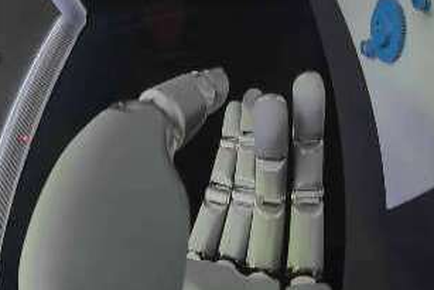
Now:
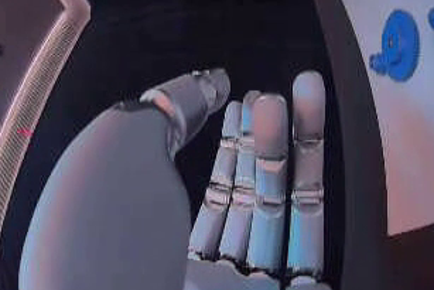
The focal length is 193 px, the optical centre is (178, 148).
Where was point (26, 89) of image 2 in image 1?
[24, 94]
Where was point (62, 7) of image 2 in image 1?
[59, 12]
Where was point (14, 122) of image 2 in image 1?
[14, 127]
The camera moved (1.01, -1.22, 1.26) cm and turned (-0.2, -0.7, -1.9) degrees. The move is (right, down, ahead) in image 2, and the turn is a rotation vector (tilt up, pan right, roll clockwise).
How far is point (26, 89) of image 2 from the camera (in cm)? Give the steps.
Same point in image 1: (24, 94)
Lens distortion: too large to triangulate
Depth by eye ≈ 101.7 cm
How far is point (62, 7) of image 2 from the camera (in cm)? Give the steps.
Same point in image 1: (59, 12)
Lens distortion: too large to triangulate
Depth by eye ≈ 111.3 cm
